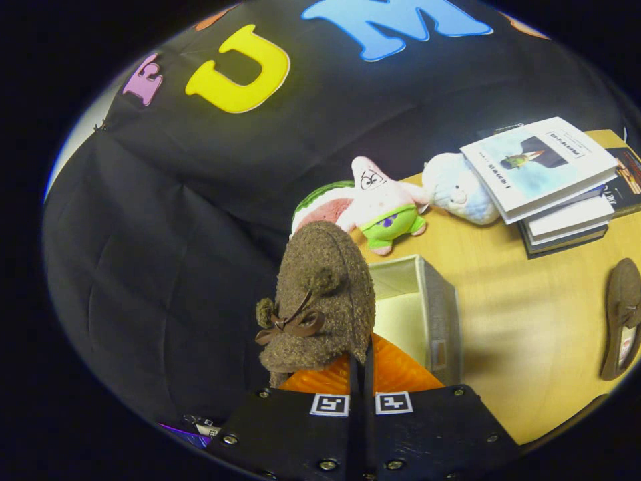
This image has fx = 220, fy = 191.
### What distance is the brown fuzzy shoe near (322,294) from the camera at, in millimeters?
About 122mm.

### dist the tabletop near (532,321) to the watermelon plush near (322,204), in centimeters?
About 54.9cm.

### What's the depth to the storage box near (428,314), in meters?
About 0.189m.

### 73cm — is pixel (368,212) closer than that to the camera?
Yes.

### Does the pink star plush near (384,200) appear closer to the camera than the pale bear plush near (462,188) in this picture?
No.

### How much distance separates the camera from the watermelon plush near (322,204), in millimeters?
About 566mm.

